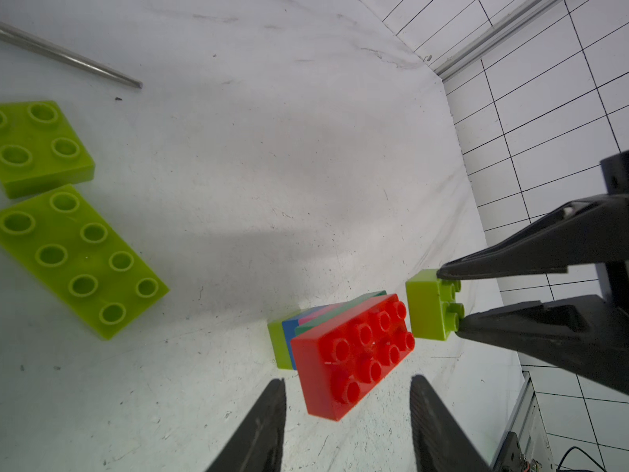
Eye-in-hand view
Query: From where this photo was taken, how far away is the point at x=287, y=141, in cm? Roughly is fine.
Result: Around 25 cm
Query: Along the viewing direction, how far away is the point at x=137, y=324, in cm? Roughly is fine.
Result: Around 15 cm
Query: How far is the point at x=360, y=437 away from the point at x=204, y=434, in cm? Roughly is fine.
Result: Around 14 cm
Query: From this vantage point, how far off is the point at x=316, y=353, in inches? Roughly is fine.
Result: Around 4 in
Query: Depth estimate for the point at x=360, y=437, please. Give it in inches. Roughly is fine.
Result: Around 9 in
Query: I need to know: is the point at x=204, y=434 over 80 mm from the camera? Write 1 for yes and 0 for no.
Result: 1
